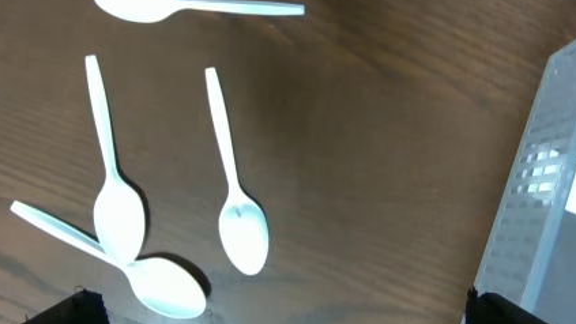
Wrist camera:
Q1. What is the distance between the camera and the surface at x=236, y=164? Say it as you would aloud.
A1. three hundred fifty-eight millimetres

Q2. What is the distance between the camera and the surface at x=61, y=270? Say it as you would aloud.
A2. three hundred thirty-six millimetres

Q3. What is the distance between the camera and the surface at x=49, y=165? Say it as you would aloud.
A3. three hundred forty-three millimetres

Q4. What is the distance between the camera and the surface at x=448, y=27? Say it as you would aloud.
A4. three hundred ninety millimetres

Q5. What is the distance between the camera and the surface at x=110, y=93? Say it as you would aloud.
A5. three hundred fifty-four millimetres

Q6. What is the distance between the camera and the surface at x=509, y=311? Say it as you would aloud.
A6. eighty-one millimetres

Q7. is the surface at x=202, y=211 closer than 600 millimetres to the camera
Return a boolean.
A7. true

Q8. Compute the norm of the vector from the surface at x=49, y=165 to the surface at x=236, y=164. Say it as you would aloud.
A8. one hundred forty-six millimetres

